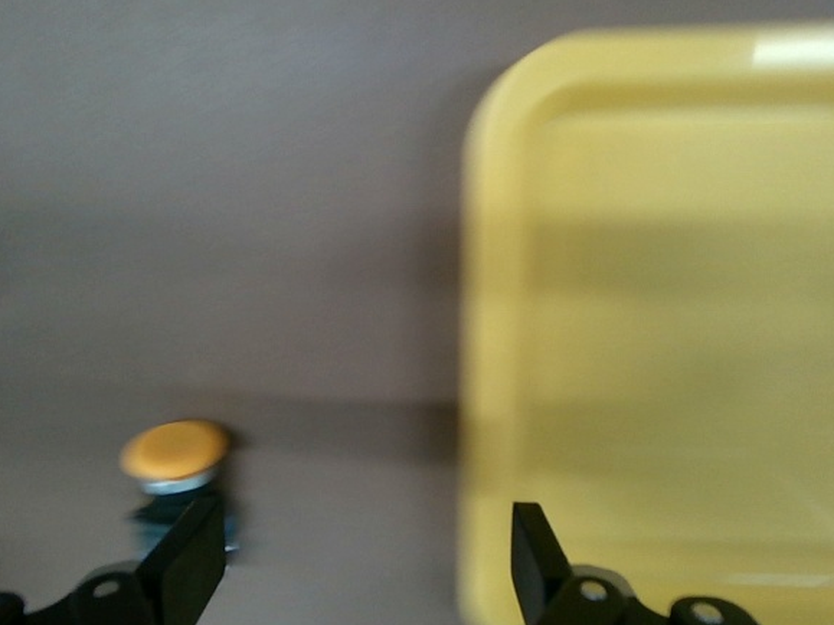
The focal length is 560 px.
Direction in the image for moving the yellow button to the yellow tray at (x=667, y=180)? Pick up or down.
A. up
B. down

A. up

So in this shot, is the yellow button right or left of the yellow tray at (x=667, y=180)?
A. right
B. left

B. left

